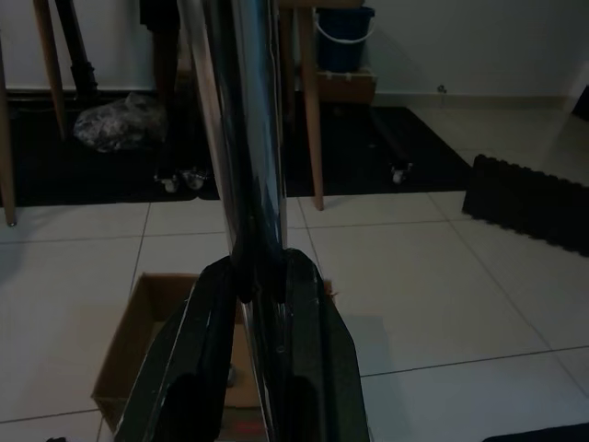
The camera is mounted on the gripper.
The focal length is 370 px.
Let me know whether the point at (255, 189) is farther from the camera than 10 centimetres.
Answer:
no
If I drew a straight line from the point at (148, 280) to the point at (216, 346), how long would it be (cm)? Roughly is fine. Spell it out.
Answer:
ninety centimetres
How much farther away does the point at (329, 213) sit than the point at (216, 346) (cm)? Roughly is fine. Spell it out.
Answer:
one hundred thirty-seven centimetres
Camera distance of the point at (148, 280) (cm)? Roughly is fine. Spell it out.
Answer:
ninety centimetres
